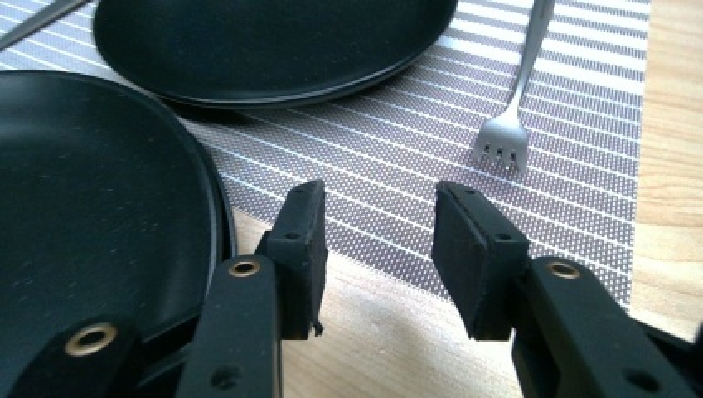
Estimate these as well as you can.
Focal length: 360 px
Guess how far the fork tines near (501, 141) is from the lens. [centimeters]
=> ~16.8 centimeters
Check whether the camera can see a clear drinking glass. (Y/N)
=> N
